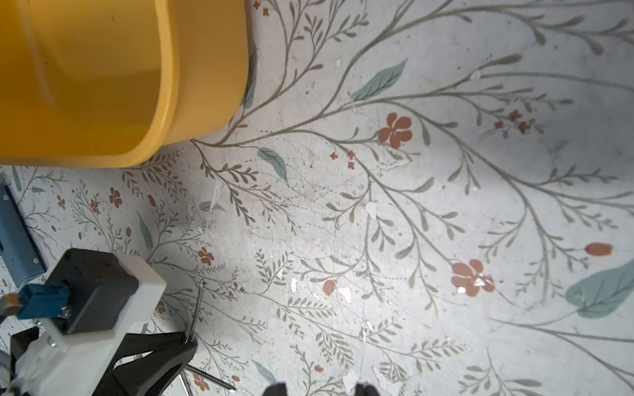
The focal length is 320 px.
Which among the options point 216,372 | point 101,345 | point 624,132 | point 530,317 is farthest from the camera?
point 216,372

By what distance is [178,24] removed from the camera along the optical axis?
12.6 cm

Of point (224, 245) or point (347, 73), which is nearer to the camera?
point (347, 73)

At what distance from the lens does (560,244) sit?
0.13 meters

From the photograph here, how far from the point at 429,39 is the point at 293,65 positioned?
2.74 inches

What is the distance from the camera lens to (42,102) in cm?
27.6

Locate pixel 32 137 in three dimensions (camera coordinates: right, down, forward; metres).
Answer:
(-0.223, -0.043, 0.258)

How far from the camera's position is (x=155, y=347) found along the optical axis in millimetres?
244

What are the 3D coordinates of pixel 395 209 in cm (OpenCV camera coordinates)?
(4.1, 0.6, 16.5)

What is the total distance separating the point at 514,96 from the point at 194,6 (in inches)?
5.26

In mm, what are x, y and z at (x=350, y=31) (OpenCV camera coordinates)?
(16, -74, 157)

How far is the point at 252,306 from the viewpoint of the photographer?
230 millimetres

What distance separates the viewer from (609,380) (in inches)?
5.25

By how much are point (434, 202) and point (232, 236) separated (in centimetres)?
13.7

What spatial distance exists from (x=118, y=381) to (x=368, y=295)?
0.17m

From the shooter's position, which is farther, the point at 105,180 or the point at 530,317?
the point at 105,180

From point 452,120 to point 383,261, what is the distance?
0.07 metres

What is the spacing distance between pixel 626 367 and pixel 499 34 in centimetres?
14.1

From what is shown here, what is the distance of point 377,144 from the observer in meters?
0.16

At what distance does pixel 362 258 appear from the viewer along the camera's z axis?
18.0 centimetres

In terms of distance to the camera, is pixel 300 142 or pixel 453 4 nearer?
pixel 453 4

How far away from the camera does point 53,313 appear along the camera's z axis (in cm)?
15.4

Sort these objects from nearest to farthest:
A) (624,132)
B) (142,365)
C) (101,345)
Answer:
1. (624,132)
2. (101,345)
3. (142,365)
